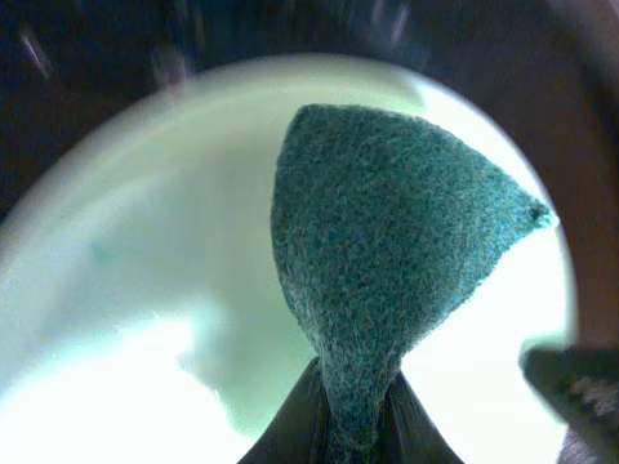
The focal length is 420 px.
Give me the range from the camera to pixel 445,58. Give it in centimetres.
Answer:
Approx. 15.8 centimetres.
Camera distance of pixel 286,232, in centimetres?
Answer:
Approx. 8.6 centimetres.
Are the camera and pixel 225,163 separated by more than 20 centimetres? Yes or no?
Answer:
No.
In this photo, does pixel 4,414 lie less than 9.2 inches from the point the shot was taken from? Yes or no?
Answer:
Yes.
